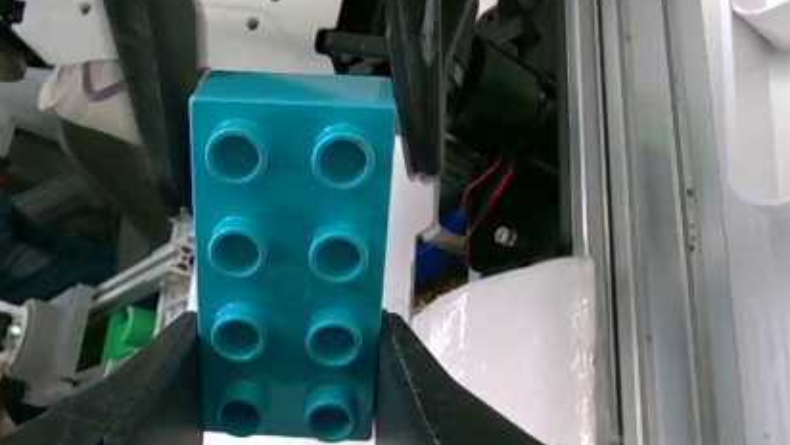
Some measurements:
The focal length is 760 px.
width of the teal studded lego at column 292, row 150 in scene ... 1.2 inches
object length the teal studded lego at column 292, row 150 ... 2.5 inches
